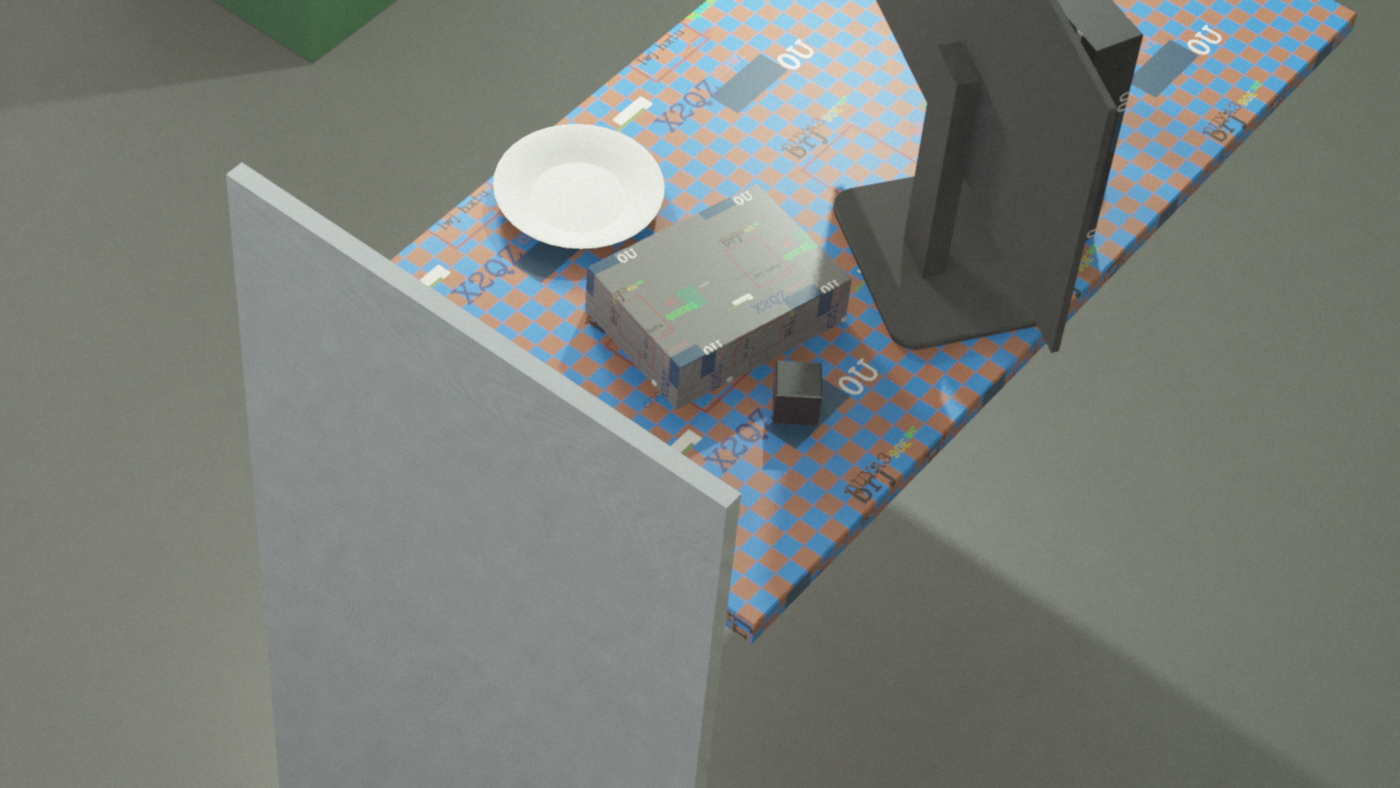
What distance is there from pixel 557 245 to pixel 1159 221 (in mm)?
633

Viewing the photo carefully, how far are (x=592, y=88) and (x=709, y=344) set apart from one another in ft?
5.079

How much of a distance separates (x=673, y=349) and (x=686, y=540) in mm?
348

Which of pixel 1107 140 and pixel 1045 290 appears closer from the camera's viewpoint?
pixel 1107 140

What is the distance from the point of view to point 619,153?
3041 mm

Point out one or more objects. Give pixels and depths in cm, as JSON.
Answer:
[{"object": "box", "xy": [717, 295], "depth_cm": 285.8}, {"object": "monitor", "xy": [1014, 161], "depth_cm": 272.3}]

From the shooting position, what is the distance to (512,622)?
9.191 feet

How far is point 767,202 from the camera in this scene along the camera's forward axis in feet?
9.651

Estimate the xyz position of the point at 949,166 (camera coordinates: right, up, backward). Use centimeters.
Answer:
(24.0, 21.9, -284.1)

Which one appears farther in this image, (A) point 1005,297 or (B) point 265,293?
(A) point 1005,297

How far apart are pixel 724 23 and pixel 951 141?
1.527 ft

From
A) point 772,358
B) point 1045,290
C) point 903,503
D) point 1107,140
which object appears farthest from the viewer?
point 903,503

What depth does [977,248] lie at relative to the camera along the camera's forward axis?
299.3cm

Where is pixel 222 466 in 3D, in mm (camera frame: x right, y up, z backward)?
(-618, -94, -3819)

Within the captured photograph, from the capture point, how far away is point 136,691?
359.1 centimetres

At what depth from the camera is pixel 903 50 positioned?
116.70 inches

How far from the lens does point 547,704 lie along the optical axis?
285.7 cm

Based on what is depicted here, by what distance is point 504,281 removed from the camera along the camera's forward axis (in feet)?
9.636
